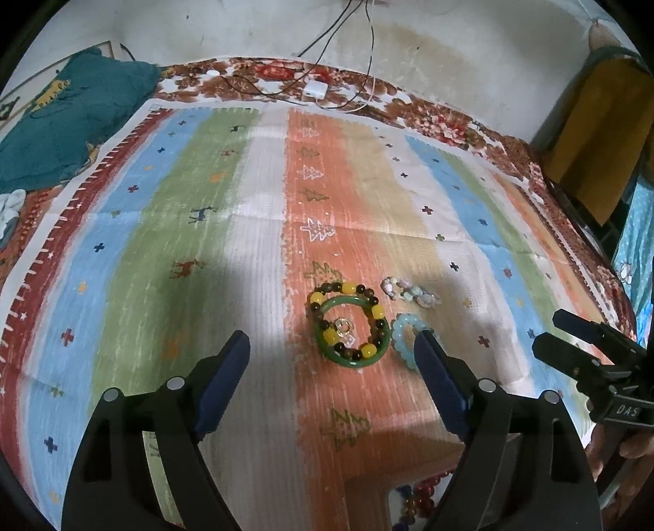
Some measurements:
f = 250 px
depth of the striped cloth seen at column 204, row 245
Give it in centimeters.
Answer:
~24.6 centimeters
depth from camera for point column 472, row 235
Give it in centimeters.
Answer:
~39.6 centimeters
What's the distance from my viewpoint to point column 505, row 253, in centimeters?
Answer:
~40.4 centimeters
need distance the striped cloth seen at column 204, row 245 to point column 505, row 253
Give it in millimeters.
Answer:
~501 millimeters
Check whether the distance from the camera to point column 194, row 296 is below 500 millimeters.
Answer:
yes
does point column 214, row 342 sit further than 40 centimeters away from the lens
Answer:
no
